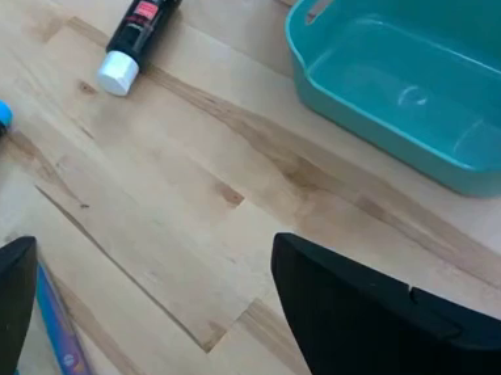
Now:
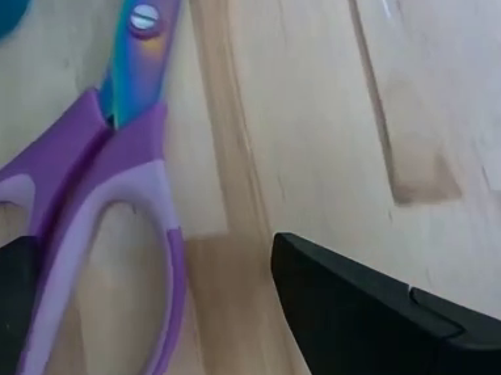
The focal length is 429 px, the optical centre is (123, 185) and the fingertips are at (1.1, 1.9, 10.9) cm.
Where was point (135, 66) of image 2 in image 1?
out of view
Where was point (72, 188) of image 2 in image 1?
out of view
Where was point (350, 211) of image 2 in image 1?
[193, 368]
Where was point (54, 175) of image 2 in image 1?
out of view
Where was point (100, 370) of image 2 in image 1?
out of view
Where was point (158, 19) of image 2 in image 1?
[73, 356]
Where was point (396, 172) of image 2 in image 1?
[199, 340]
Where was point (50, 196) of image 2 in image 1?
out of view
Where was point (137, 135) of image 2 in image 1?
out of view
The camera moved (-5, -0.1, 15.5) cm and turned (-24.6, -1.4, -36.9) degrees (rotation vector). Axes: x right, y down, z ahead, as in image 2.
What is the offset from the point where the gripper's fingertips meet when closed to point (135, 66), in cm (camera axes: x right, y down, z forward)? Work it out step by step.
Match in image 1: out of view, so can't triangulate
Depth ≈ 11.2 cm
Right of the camera = (x - centre x) · depth / focal length = (135 - 123) · 11.2 / 429 = 0.3 cm
Down from the camera = (y - centre y) · depth / focal length = (66 - 185) · 11.2 / 429 = -3.1 cm
Offset = (right, down, depth) - fingertips = (0.3, -3.1, 11.2) - (1.1, 1.9, 10.9) = (-0.8, -5.0, 0.3) cm
If I closed now, would that point be between the fingertips? no
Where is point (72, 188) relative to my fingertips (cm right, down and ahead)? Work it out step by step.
Match in image 1: out of view, so can't triangulate
Depth ≈ 11.1 cm
Right of the camera = (x - centre x) · depth / focal length = (72 - 123) · 11.1 / 429 = -1.3 cm
Down from the camera = (y - centre y) · depth / focal length = (188 - 185) · 11.1 / 429 = 0.1 cm
Offset = (right, down, depth) - fingertips = (-1.3, 0.1, 11.1) - (1.1, 1.9, 10.9) = (-2.4, -1.8, 0.2) cm
If I closed now, would that point be between the fingertips? maybe
